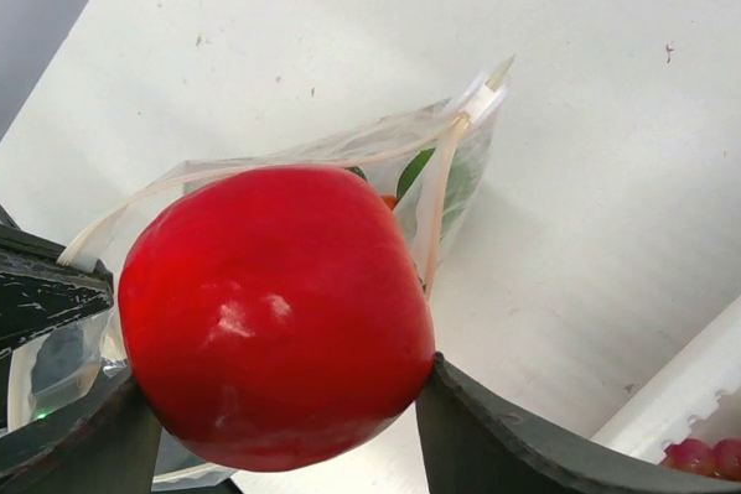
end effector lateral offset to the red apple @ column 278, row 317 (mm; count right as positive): -2
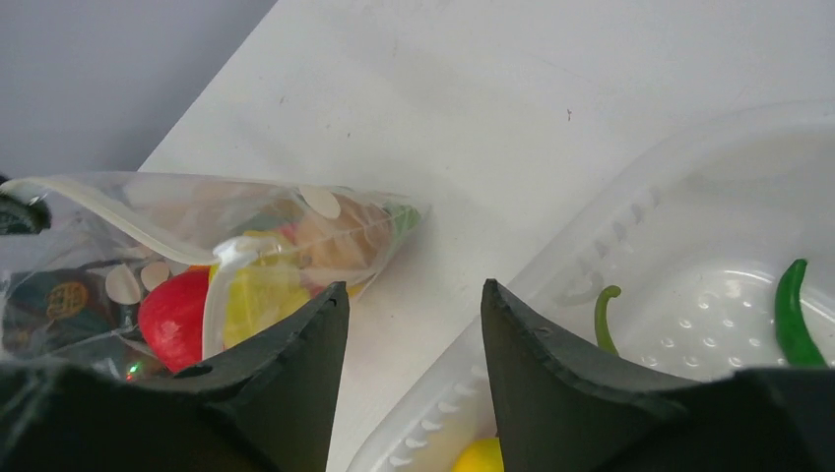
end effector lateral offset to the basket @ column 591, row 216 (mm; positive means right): 82
